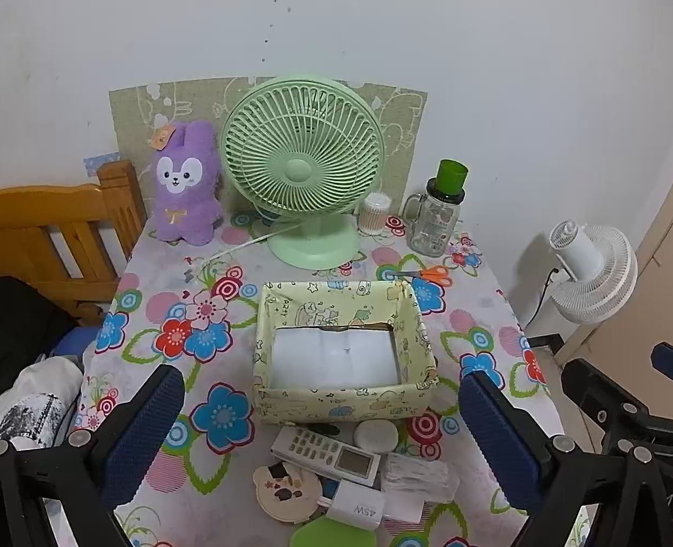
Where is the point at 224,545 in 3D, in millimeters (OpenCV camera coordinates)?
(-117, 298, 257)

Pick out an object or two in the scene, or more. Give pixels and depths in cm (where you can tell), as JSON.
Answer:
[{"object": "bagged white cable", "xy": [418, 477]}, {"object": "white remote", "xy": [324, 454], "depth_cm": 33.4}, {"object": "pale yellow patterned box", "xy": [343, 404], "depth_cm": 33.3}, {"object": "bear-print compact", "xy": [286, 490], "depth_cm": 31.0}, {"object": "white round puck", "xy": [374, 436], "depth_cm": 36.2}, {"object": "green desk fan", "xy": [302, 165], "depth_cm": 39.0}]

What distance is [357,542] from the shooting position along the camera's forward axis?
275 mm

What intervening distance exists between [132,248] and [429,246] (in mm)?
624

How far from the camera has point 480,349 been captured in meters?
0.490

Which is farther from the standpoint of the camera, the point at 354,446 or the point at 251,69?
the point at 251,69

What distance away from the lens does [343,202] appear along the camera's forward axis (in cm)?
45.7

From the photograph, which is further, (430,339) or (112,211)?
(112,211)

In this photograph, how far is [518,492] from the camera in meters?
0.064

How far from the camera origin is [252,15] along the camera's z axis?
1.330 feet

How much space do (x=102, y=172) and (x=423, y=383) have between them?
2.097ft

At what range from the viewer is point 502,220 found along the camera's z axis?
2.591 feet

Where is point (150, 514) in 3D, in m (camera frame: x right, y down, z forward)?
(-0.208, 0.278, 0.261)

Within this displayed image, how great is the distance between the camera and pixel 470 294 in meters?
0.577

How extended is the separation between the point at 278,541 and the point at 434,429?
0.240 meters

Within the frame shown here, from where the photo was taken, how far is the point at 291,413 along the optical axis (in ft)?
1.121

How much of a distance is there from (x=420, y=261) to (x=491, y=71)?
1.357 feet

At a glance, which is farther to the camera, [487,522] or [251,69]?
[251,69]
